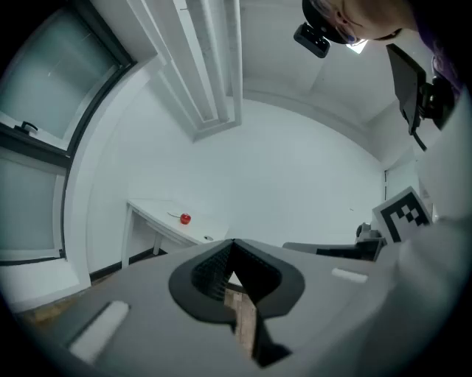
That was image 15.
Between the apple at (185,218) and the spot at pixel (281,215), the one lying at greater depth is the spot at pixel (281,215).
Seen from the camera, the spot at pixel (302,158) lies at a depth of 123.8 cm.
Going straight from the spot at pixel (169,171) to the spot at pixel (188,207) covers 46.2 cm.
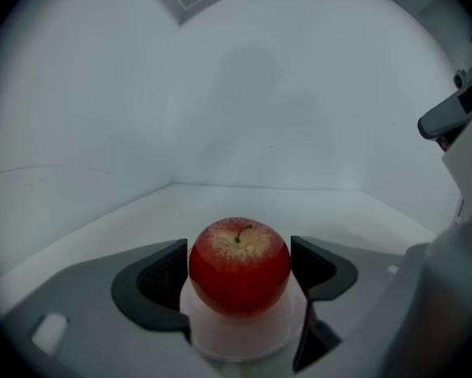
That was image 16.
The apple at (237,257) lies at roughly 7.9 cm from the camera.
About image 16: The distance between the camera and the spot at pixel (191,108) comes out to 40.8 cm.
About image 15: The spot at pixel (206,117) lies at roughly 134.1 cm from the camera.
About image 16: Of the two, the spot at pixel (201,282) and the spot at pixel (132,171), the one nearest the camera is the spot at pixel (201,282).
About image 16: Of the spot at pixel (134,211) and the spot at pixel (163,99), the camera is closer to the spot at pixel (134,211).
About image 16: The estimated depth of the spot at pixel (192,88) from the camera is 38.1 cm.
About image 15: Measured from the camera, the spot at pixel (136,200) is 73.9 cm away.
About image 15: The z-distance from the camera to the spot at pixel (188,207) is 123.9 cm.
